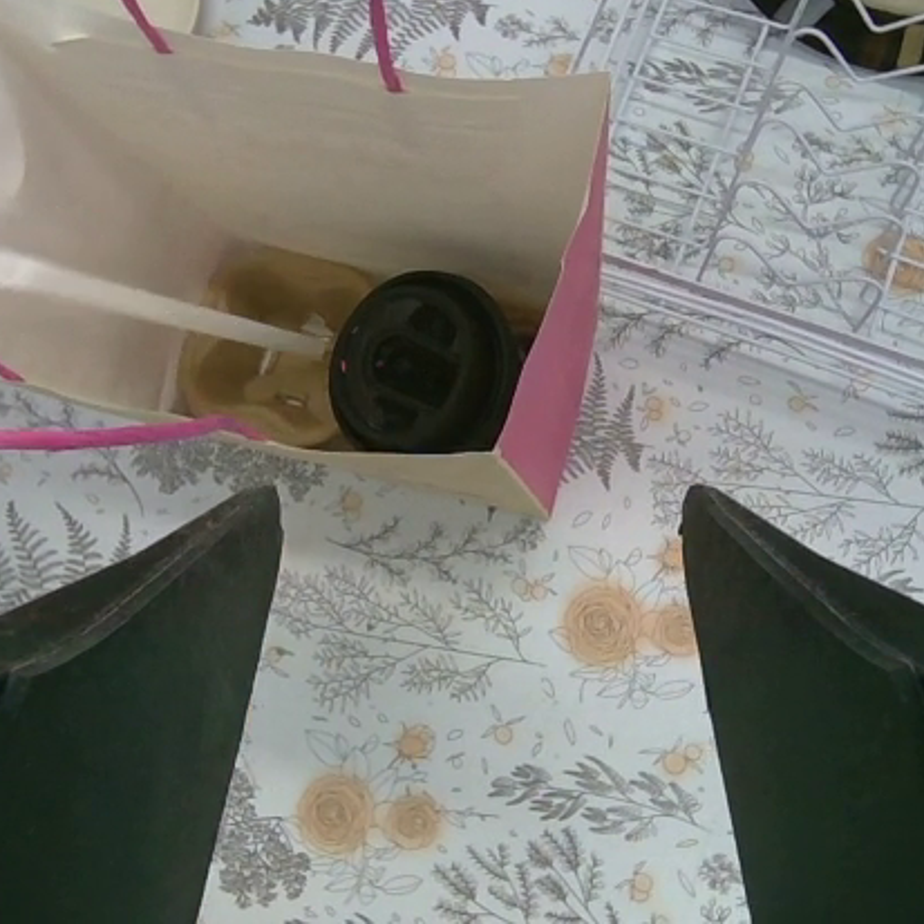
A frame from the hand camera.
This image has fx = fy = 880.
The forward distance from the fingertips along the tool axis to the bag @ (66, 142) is 20 centimeters.
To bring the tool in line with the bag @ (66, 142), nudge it left.
